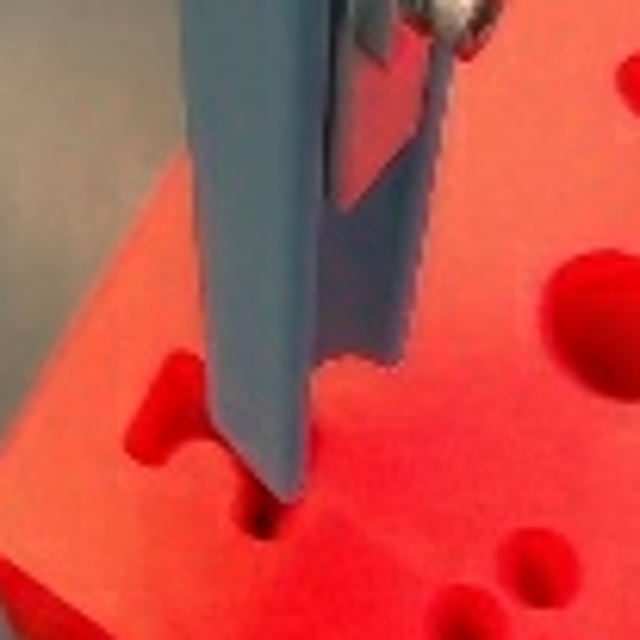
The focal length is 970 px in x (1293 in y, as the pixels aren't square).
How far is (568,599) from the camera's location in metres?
0.222

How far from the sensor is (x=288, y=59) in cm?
11.9

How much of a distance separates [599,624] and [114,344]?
0.125 m

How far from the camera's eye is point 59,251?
318 millimetres

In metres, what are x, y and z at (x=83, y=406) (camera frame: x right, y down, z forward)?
(-0.058, 0.016, 0.237)

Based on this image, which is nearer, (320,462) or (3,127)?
(320,462)

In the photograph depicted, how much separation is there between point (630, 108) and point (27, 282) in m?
0.194

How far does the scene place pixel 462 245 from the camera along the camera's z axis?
10.24 inches

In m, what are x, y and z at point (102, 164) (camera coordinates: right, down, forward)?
(-0.077, -0.041, 0.335)

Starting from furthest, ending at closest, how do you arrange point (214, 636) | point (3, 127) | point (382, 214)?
point (3, 127) → point (214, 636) → point (382, 214)

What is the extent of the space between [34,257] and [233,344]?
0.548ft

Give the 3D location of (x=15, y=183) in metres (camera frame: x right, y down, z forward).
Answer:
(-0.106, -0.036, 0.331)

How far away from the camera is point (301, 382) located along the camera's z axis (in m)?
0.169

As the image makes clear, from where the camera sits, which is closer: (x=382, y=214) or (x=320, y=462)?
(x=382, y=214)

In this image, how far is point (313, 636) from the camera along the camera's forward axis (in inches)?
8.36

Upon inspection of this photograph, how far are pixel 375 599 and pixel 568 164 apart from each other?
11.2cm

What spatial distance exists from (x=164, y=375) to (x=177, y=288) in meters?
0.019

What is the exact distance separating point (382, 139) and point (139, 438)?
11.9cm

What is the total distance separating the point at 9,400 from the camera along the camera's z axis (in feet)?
0.959

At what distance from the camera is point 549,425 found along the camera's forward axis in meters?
0.237

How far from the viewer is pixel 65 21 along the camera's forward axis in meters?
0.368

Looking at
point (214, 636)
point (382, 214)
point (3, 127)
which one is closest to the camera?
point (382, 214)
